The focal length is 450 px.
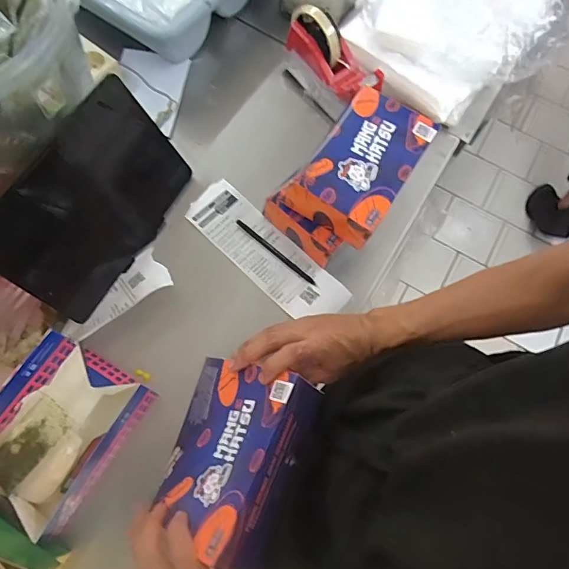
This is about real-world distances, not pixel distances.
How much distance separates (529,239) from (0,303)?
1647mm

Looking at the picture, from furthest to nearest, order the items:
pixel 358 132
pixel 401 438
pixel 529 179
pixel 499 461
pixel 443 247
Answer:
pixel 529 179 > pixel 443 247 > pixel 358 132 > pixel 401 438 > pixel 499 461

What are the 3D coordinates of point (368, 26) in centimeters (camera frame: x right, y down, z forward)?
(12.3, -37.9, 66.5)

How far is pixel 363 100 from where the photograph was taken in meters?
0.561

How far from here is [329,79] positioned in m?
0.648

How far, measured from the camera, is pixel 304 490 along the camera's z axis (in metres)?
0.523

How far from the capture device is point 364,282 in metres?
0.907

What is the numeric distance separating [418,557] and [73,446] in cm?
37.2

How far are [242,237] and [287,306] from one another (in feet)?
0.374

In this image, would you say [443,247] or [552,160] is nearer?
[443,247]

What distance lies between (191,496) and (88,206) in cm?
52.2

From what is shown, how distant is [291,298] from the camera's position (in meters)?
0.587

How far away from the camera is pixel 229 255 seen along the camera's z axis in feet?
1.987

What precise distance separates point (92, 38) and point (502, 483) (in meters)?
0.750

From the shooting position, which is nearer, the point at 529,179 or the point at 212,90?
the point at 212,90

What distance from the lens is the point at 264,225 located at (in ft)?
2.040

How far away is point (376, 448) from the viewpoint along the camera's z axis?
0.391 m

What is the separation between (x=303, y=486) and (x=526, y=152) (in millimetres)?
1668

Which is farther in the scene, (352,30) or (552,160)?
(552,160)

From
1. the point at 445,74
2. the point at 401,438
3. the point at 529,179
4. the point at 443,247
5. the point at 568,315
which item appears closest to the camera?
the point at 401,438

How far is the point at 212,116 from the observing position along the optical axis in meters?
0.688

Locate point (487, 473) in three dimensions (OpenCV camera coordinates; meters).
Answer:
(0.113, 0.105, 0.251)

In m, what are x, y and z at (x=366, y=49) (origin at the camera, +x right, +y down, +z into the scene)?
(0.123, -0.350, 0.673)
